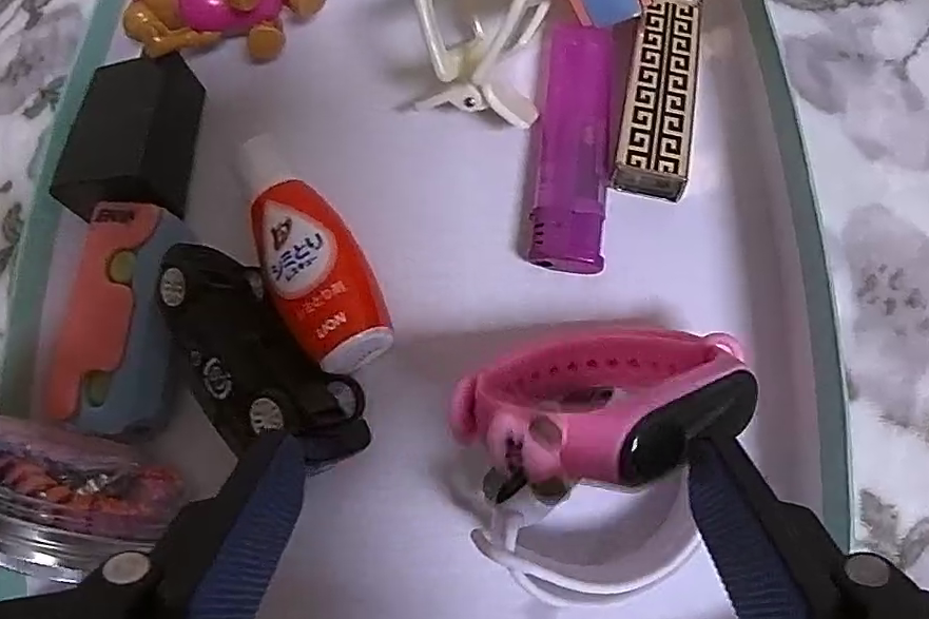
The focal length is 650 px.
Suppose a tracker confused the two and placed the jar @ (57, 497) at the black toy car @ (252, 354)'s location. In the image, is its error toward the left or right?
right
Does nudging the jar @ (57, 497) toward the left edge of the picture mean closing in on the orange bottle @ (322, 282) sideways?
no
